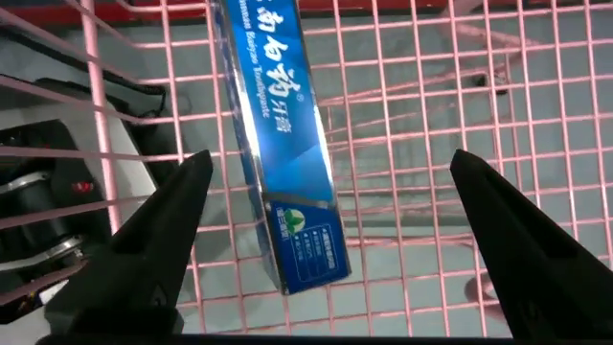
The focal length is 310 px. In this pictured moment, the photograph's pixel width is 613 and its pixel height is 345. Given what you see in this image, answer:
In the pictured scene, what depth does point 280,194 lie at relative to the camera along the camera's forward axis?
154 millimetres

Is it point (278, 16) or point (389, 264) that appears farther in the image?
point (389, 264)

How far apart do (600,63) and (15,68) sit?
143.5 centimetres

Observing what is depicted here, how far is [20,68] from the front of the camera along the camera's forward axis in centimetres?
79.2

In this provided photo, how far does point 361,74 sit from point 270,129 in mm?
707

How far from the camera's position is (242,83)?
15.2cm

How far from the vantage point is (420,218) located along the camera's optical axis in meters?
0.81

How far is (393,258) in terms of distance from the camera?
0.81 m

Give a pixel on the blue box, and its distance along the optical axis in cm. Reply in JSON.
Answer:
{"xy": [273, 144], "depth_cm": 15.5}

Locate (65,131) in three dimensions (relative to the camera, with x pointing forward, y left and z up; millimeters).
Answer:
(585, 430, 76)

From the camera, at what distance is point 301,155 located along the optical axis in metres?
0.16

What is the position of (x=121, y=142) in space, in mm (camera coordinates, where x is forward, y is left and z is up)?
(581, 327, 56)

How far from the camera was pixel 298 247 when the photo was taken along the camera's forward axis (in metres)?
0.15

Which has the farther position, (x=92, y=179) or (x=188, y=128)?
(x=188, y=128)

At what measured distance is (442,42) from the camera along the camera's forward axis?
78.4 cm

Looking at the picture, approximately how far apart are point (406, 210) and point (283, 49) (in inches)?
28.52

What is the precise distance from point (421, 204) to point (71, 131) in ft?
2.56

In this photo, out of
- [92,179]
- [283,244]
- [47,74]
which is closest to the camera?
[283,244]
